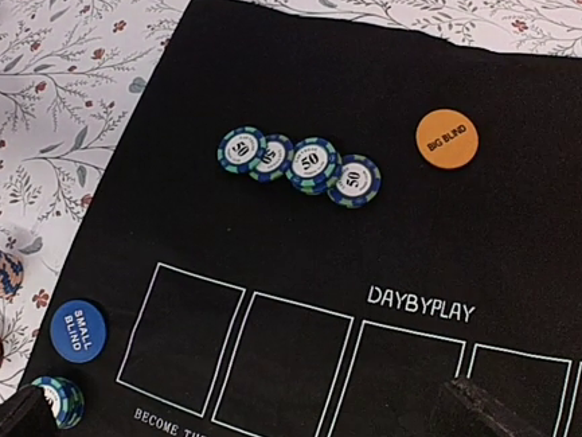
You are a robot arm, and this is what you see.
Looking at this photo's reflection in a mirror, which side of the picture is the blue button at column 79, row 332 on, right or left?
[a] left
[b] right

[b] right

Which way, right or left, should the blue button at column 79, row 332 be pushed, as seen from the camera, to bring it to the middle of the picture?
[a] right
[b] left

[a] right

Taking the top-left corner as the origin, which would have the minimum y pixel coordinate, the orange button at column 446, row 137 or the blue button at column 79, row 332?
[a] the orange button
[b] the blue button

[a] the orange button

